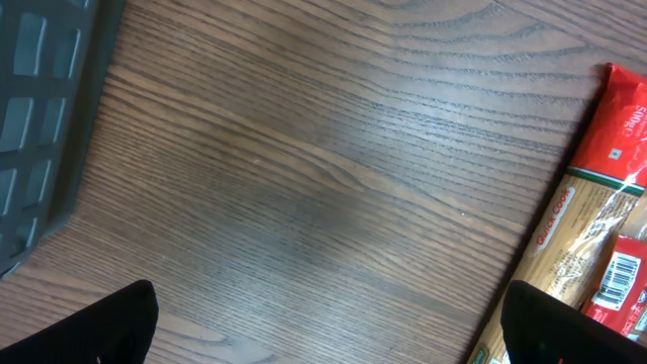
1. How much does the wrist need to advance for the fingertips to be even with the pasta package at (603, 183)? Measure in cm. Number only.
10.3
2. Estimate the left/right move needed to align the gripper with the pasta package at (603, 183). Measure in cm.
right: 16.6
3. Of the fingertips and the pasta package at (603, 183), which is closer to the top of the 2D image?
the pasta package at (603, 183)
